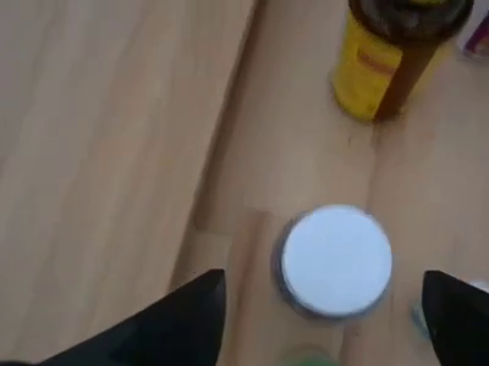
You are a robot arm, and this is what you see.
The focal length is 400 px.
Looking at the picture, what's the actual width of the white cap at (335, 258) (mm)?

50 millimeters

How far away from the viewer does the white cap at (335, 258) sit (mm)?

178 millimeters

